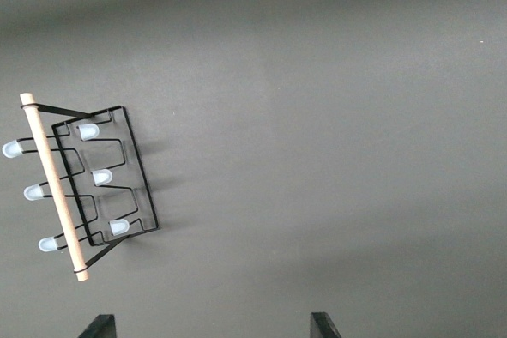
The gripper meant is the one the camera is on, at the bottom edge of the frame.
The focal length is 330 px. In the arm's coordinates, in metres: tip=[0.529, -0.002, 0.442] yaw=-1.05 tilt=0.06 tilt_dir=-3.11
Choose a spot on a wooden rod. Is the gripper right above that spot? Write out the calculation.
Wooden rod: at (29, 105)
Going straight down, the gripper lands at: (236, 209)
Error right in the picture ≈ -0.249 m
Error up in the picture ≈ 0.163 m
Picture right, in the arm's axes = (cos(yaw), sin(yaw)) = (cos(-1.05), sin(-1.05)) = (0.498, -0.867)
Picture up, in the arm's axes = (-sin(yaw), cos(yaw)) = (0.867, 0.498)
Move = error right * picture right + error up * picture up = -0.249 * (0.498, -0.867) + 0.163 * (0.867, 0.498) = (0.017, 0.297) m
New position = tip + move = (0.529, -0.002) + (0.017, 0.297) = (0.546, 0.295) m
Distance to move = sqrt(0.017^2 + 0.297^2) = 0.297 m
Lined up (within 0.02 m)? 0.297 >= 0.02, so no
